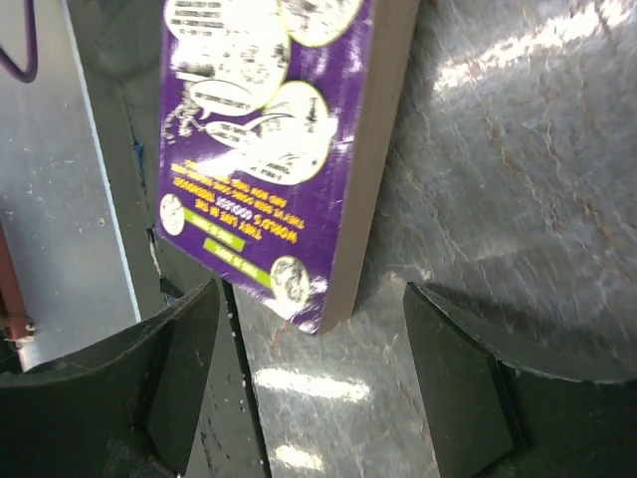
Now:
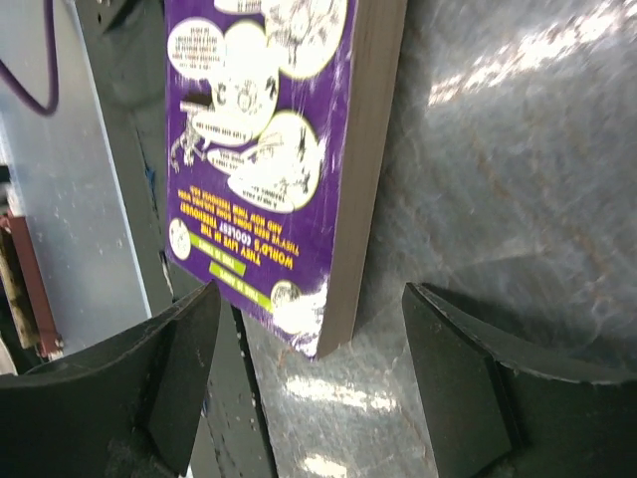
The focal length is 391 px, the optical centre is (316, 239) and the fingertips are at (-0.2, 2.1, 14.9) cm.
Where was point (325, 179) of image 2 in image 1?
[335, 152]
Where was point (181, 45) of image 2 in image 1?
[180, 9]
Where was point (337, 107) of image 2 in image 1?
[352, 76]
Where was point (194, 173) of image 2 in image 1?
[191, 146]
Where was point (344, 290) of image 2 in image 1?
[348, 266]
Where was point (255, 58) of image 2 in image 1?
[262, 24]
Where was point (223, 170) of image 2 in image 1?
[223, 142]
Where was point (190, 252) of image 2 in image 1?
[183, 228]
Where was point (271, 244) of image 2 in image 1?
[273, 218]
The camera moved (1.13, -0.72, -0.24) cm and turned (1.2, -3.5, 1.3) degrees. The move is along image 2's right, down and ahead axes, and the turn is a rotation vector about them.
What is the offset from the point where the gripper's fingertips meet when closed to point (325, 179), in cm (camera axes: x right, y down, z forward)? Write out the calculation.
In image 1: (335, 152)
Lens distortion: small
Without the rotation = (335, 152) rotated by (-1.2, 3.5, -1.3) degrees = (357, 159)
Disparity in x = 357 − 325 = 32 px
Pixels from centre = 357 − 316 = 41 px
Depth = (focal length × move right − pixels from centre × move ahead) ÷ disparity = (391 × 1.13 − 41 × (-0.24)) ÷ 32 = (441.83 − (-9.84)) ÷ 32 = 451.67 ÷ 32 = 14.1 cm
Right of the camera = (x − centre x) × depth ÷ focal length = (325 − 316) × 14.1 ÷ 391 = 0.3 cm
Down from the camera = (y − centre y) × depth ÷ focal length = (179 − 239) × 14.1 ÷ 391 = -2.2 cm
Offset = (right, down, depth) − fingertips = (0.3, -2.2, 14.1) − (-0.2, 2.1, 14.9) = (0.5, -4.3, -0.8) cm
If I closed now, would that point be between the fingertips? no
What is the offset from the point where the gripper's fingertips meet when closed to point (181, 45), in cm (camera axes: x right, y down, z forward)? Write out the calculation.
In image 1: (180, 9)
Lens distortion: small
Without the rotation = (180, 9) rotated by (-1.2, 3.5, -1.3) degrees = (203, 27)
Disparity in x = 203 − 181 = 22 px
Pixels from centre = 203 − 316 = -113 px
Depth = (focal length × move right − pixels from centre × move ahead) ÷ disparity = (391 × 1.13 − (-113) × (-0.24)) ÷ 22 = (441.83 − 27.12) ÷ 22 = 414.71 ÷ 22 = 18.9 cm
Right of the camera = (x − centre x) × depth ÷ focal length = (181 − 316) × 18.9 ÷ 391 = -6.5 cm
Down from the camera = (y − centre y) × depth ÷ focal length = (45 − 239) × 18.9 ÷ 391 = -9.4 cm
Offset = (right, down, depth) − fingertips = (-6.5, -9.4, 18.9) − (-0.2, 2.1, 14.9) = (-6.3, -11.5, 4.0) cm
If I closed now, would that point be between the fingertips? no
